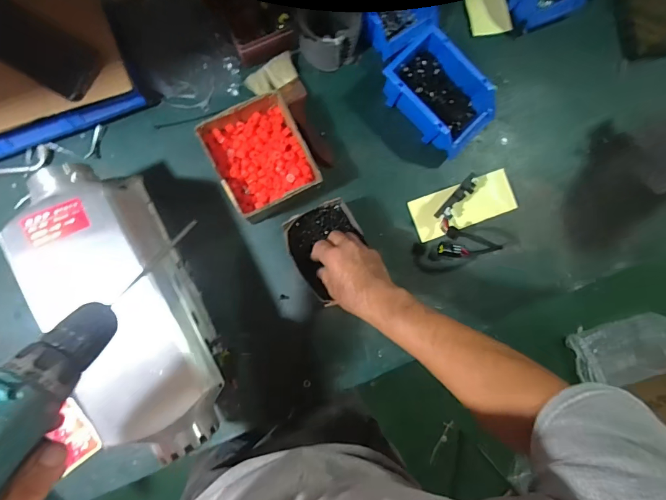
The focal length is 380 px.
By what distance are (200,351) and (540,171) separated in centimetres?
63.7

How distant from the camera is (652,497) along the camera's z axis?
0.631 feet

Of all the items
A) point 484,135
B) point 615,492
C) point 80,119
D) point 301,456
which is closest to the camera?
point 615,492

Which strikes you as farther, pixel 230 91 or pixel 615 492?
pixel 230 91

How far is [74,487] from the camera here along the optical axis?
614 millimetres

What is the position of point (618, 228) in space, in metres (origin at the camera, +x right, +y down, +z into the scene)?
(0.532, -0.041, 0.713)

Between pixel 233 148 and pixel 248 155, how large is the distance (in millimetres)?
24

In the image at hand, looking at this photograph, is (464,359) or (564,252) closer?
(464,359)

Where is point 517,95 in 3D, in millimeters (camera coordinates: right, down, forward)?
(355, -297, 736)

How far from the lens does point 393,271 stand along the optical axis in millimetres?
663

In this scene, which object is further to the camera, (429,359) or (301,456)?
(429,359)

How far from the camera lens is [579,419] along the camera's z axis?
278 millimetres

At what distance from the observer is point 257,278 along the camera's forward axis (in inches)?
25.33

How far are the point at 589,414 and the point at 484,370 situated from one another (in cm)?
11.4

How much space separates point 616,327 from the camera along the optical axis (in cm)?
138.1

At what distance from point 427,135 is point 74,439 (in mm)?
755

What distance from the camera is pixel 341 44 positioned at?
1.973 ft

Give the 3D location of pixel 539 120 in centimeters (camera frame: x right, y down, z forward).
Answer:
(38.2, -23.9, 70.8)

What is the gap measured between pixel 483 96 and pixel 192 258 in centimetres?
56.9

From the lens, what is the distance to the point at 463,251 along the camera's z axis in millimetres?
682

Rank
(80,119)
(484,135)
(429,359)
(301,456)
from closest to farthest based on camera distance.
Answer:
(301,456), (429,359), (80,119), (484,135)

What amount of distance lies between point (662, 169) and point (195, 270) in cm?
82.2

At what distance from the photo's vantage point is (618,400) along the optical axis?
283 millimetres
